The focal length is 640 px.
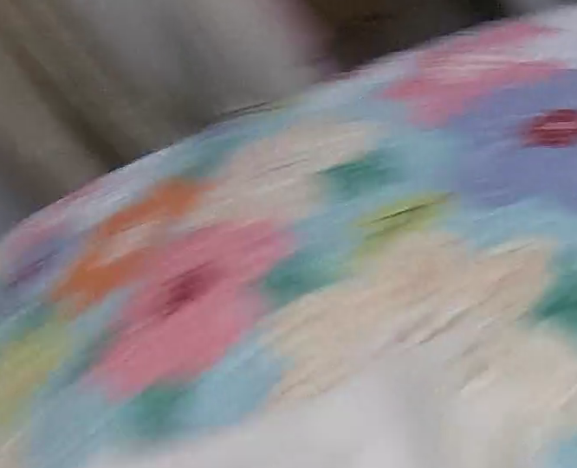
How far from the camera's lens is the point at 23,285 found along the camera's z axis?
675 millimetres

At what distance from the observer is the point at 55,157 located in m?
1.195

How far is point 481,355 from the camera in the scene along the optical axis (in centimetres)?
25.1

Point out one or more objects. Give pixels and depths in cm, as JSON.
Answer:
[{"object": "bedspread", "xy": [365, 222], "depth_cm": 37.9}]

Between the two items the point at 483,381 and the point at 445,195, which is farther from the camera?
the point at 445,195

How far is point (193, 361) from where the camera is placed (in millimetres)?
357

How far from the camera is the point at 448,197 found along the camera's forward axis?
357mm

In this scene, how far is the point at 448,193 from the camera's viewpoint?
14.13 inches

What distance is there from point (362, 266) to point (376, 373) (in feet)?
0.269

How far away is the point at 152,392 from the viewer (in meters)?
0.355

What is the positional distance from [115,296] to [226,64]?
1.622ft

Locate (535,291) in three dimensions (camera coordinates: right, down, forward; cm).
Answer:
(10.5, 2.2, 26.2)

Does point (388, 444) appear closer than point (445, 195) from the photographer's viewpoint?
Yes

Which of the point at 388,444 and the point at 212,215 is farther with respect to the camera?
the point at 212,215

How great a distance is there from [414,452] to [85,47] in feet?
4.144

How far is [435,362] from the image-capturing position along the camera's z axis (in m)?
0.261

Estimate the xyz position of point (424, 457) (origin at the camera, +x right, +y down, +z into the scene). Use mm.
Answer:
(50, 81, 223)

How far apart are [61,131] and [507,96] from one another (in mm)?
1000
